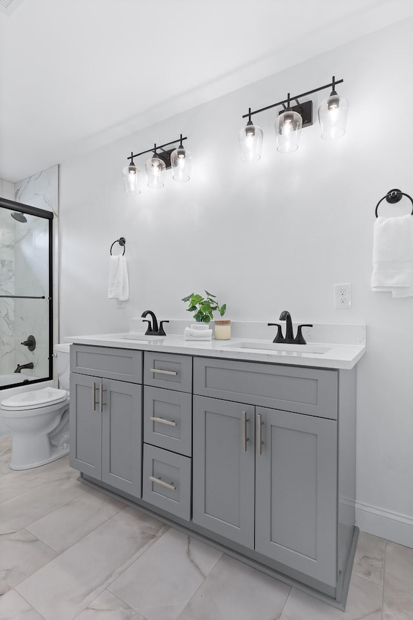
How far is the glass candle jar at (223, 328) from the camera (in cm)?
192.4
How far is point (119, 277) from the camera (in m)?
2.492
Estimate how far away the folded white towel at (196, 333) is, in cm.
181.9
